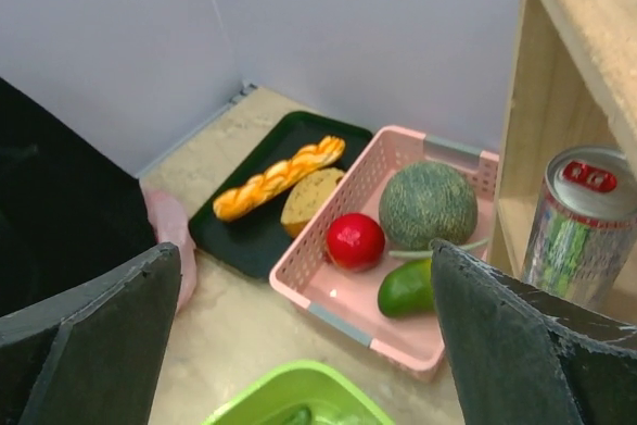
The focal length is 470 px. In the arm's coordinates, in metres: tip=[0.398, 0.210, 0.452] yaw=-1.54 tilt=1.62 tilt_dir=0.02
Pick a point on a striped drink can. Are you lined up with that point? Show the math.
Striped drink can: pixel (584, 224)
Spot straight below the gripper: (306, 264)
Error right in the picture ≈ 0.126 m
Error up in the picture ≈ 0.062 m
Picture right, in the arm's axes = (cos(yaw), sin(yaw)) = (cos(-1.54), sin(-1.54)) = (0.031, -1.000)
Picture up, in the arm's axes = (-sin(yaw), cos(yaw)) = (1.000, 0.031)
Move = error right × picture right + error up × picture up = 0.126 × (0.031, -1.000) + 0.062 × (1.000, 0.031) = (0.066, -0.124) m
Goal = tip + move = (0.398, 0.210) + (0.066, -0.124) = (0.464, 0.086) m
Length of the move = √(0.066² + (-0.124)²) = 0.140 m
Lined up (within 0.02 m)? 0.140 ≥ 0.02, so no
